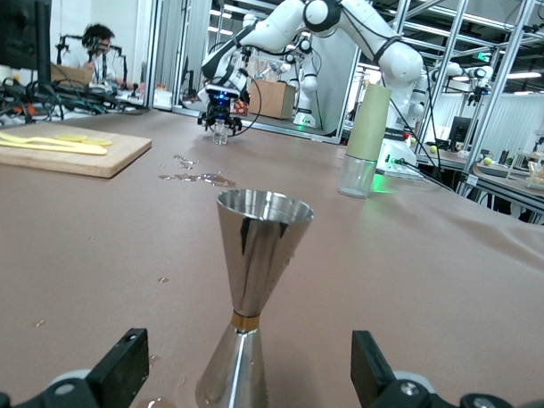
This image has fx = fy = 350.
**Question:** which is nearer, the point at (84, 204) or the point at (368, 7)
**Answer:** The point at (84, 204).

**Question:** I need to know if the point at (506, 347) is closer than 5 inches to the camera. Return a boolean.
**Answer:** False

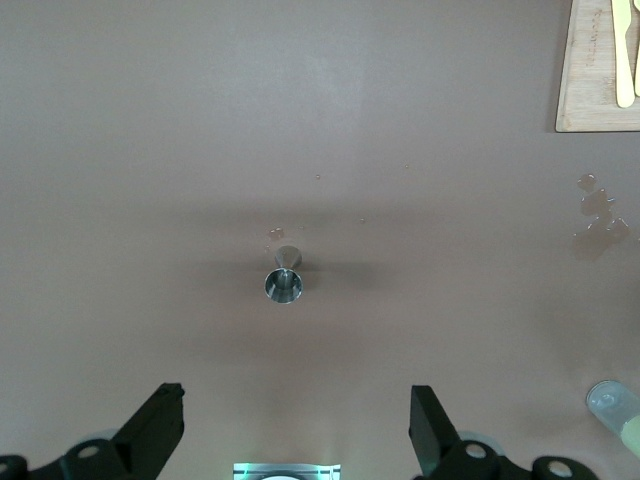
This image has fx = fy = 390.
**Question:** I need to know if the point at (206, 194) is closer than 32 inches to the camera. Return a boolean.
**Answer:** True

